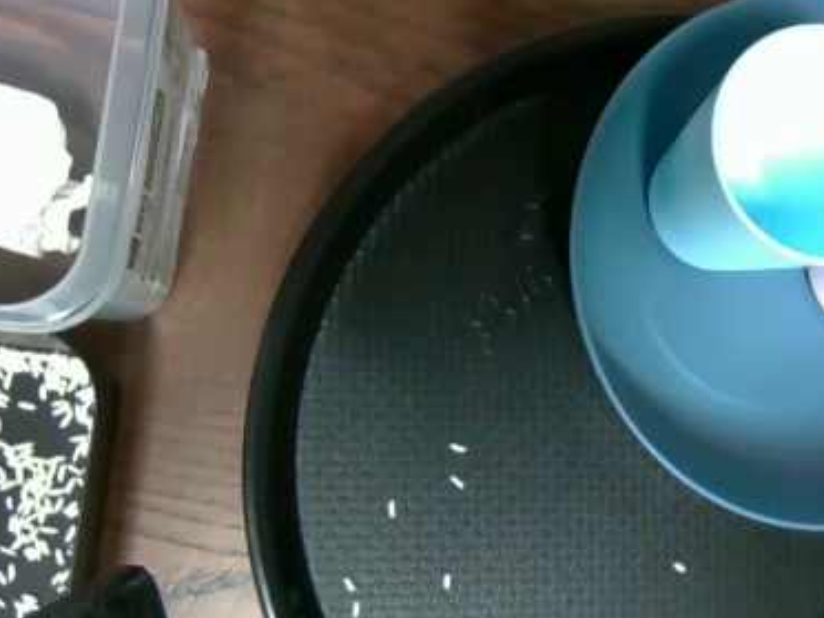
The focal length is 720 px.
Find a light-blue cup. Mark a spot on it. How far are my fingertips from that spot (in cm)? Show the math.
Where the fingertips would meet: pixel (496, 601), depth ≈ 9.5 cm
Light-blue cup: pixel (791, 180), depth ≈ 26.8 cm
Ahead = object depth − fingertip depth = 26.8 − 9.5 = 17.3 cm
Right of the fingertips ≈ 10.9 cm
Down from the fingertips ≈ -9.6 cm
Distance = √(ahead² + right² + down²) = √(17.3² + 10.9² + (-9.6)²) = 22.6 cm
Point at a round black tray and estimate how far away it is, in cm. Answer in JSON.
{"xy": [421, 355], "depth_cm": 28.4}
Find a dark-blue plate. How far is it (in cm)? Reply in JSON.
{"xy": [820, 424], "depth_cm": 30.4}
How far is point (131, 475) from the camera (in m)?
0.266
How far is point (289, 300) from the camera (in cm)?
26.4
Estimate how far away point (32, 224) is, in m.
0.236
